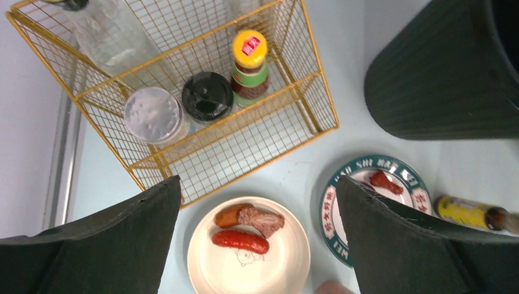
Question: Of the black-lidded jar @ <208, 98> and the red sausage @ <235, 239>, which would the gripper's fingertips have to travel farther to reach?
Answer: the red sausage

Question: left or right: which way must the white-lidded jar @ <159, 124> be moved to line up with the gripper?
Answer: right

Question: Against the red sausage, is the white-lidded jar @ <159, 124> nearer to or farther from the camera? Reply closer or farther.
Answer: closer

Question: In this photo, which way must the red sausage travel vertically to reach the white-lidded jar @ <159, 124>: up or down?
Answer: up

